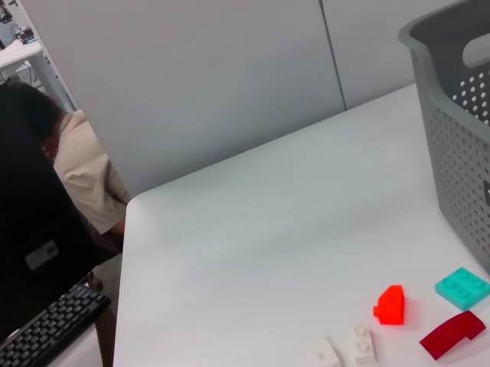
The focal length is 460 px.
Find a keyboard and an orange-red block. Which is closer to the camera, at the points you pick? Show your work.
Keyboard: pixel (53, 324), depth ~ 82.4 cm
Orange-red block: pixel (390, 303), depth ~ 38.6 cm
Depths: 38.6 < 82.4
Closer: orange-red block
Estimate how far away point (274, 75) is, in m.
0.702
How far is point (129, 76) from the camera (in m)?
0.671
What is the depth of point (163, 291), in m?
0.517
